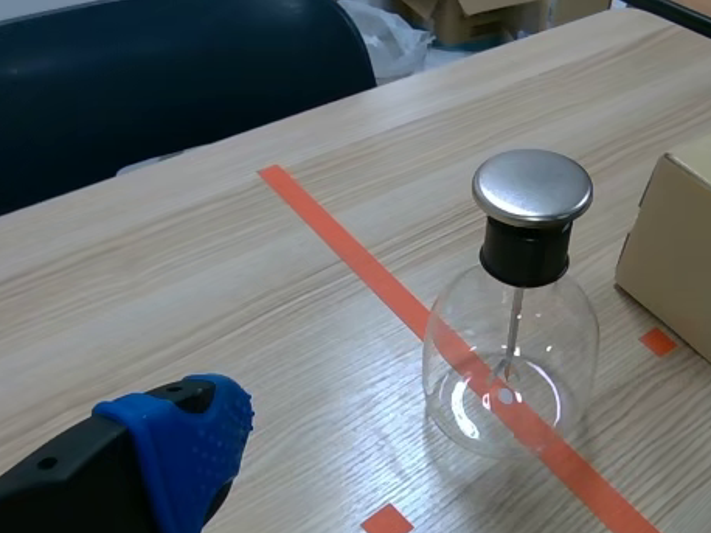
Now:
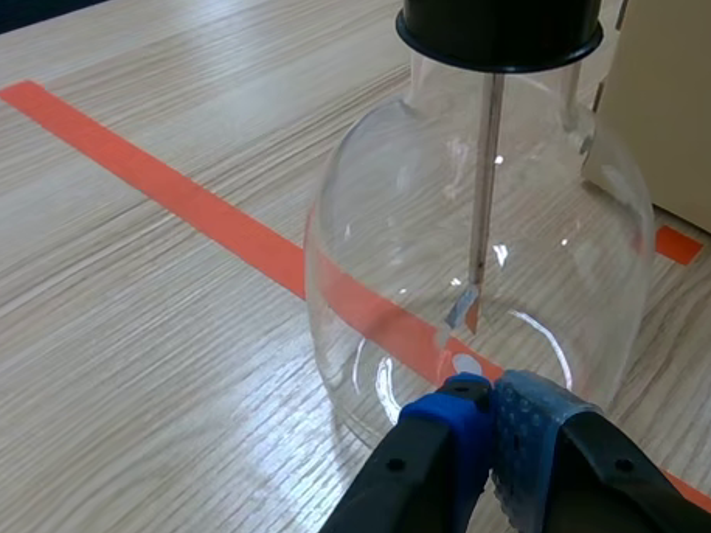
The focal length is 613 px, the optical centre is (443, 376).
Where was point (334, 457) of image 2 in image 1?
[422, 431]
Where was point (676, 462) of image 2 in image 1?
[608, 471]
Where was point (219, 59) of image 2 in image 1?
[395, 161]
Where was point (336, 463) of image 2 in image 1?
[422, 435]
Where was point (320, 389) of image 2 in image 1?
[421, 394]
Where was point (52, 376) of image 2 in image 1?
[284, 360]
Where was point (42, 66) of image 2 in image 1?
[287, 154]
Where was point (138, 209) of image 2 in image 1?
[336, 266]
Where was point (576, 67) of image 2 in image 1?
[553, 283]
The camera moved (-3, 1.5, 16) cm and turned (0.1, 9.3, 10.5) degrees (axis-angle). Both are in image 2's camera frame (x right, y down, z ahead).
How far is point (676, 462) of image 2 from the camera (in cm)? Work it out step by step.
In image 1: (608, 471)
Lens distortion: small
Without the rotation = (608, 471) rotated by (-0.1, -9.3, -10.5) degrees = (519, 447)
Shift in x = 519 − 676 = -157 px
Pixels from centre = 519 − 443 = 76 px
Depth = (focal length × move right − pixels from centre × move ahead) / shift = (613 × (-3) − 76 × 16) / (-157) = (-1839 − 1216) / (-157) = -3055 / (-157) = 19.5 cm
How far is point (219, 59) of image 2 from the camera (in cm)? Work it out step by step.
In image 1: (395, 161)
Lens distortion: small
Without the rotation = (395, 161) rotated by (-0.1, -9.3, -10.5) degrees = (253, 177)
Shift in y = 177 − 59 = 118 px
Pixels from centre = 177 − 376 = -199 px
Depth = (focal length × move down − pixels from centre × move ahead) / shift = (613 × 1.5 − (-199) × 16) / 118 = (919.5 − (-3184)) / 118 = 4103.5 / 118 = 34.8 cm
